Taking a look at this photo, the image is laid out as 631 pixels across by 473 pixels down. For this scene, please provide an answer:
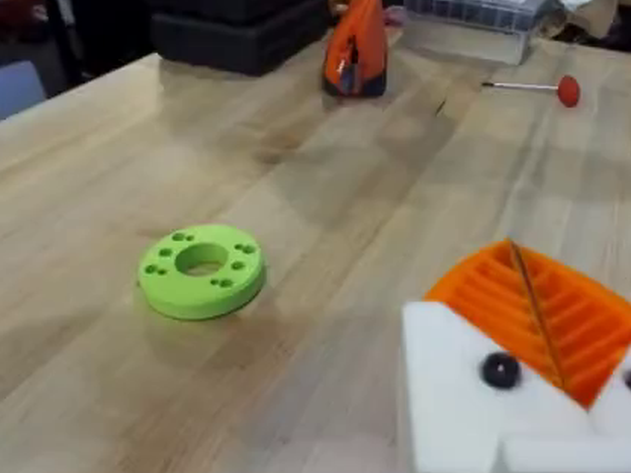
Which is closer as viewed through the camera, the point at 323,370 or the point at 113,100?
the point at 323,370

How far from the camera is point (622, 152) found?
0.576m

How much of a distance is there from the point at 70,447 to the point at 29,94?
137.9cm

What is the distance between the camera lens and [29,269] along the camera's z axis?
17.57 inches

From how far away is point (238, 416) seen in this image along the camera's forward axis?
0.333 metres

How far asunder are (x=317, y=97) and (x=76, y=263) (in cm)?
36.1

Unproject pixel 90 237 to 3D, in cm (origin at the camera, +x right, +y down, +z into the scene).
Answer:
(-18.2, 0.1, 47.6)

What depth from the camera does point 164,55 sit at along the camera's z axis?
2.587 feet

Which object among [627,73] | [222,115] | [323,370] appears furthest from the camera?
[627,73]

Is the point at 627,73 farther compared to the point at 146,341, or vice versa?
the point at 627,73

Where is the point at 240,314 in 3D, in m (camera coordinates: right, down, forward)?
(-0.052, 0.055, 0.399)

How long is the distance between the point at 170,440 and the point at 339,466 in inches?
3.81

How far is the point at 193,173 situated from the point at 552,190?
1.151ft

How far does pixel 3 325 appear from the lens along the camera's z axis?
0.400 m

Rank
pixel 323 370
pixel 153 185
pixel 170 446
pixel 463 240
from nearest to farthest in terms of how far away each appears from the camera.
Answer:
pixel 170 446
pixel 323 370
pixel 463 240
pixel 153 185

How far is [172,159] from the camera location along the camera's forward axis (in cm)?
57.6

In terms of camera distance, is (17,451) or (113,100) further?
(113,100)

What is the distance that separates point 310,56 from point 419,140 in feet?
0.930

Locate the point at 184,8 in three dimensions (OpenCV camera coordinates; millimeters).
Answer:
(-166, -293, 736)

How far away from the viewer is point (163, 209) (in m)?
0.505

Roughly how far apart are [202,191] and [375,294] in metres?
0.207

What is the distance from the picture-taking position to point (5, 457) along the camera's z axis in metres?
0.320

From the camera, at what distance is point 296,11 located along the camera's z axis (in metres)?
0.789
